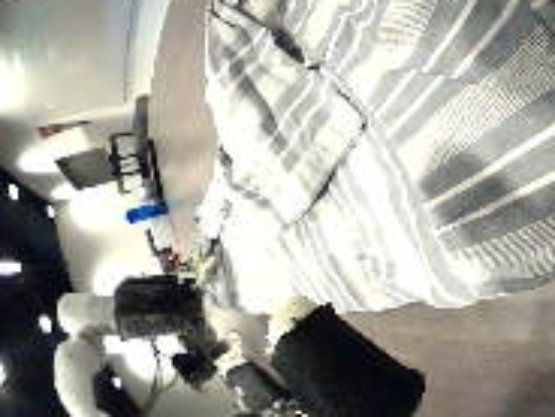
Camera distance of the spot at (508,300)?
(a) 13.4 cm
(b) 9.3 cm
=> (b) 9.3 cm
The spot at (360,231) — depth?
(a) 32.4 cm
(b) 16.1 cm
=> (b) 16.1 cm
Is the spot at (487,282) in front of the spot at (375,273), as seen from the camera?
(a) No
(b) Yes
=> (b) Yes
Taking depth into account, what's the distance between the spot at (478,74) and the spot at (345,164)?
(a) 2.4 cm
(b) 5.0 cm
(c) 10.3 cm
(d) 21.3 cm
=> (c) 10.3 cm
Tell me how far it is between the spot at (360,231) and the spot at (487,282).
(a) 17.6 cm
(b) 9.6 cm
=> (b) 9.6 cm
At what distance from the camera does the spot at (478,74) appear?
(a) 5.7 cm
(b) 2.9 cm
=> (a) 5.7 cm
